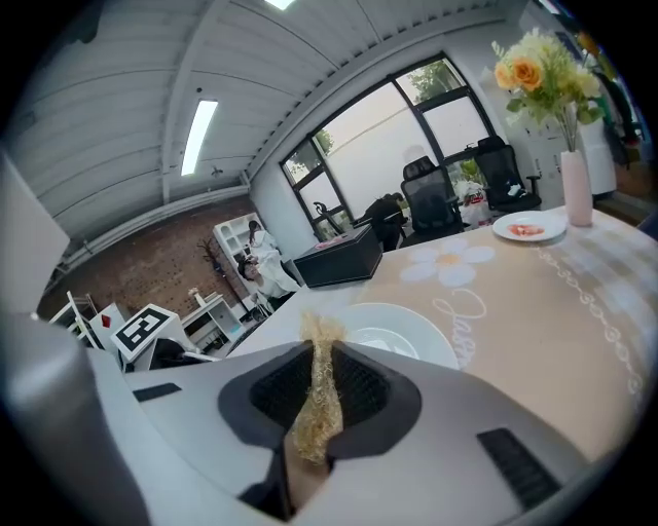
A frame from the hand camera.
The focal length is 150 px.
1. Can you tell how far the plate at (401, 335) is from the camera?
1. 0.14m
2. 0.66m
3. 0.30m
1
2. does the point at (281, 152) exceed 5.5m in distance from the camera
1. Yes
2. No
2
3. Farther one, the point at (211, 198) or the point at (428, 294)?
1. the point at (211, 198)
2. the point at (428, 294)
1
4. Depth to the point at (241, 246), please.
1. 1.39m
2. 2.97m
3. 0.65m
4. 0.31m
2
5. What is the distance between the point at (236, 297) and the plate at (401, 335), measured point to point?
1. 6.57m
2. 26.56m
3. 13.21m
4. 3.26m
4
